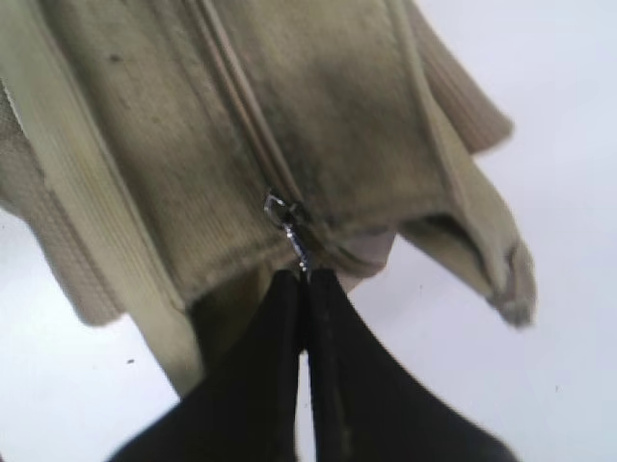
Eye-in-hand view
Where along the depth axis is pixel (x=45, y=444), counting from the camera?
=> 0.262 metres
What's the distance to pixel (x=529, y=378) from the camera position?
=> 0.309 metres
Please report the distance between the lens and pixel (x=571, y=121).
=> 0.316 metres
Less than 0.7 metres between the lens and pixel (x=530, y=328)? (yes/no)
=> Yes
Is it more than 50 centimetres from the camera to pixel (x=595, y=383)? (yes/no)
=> No
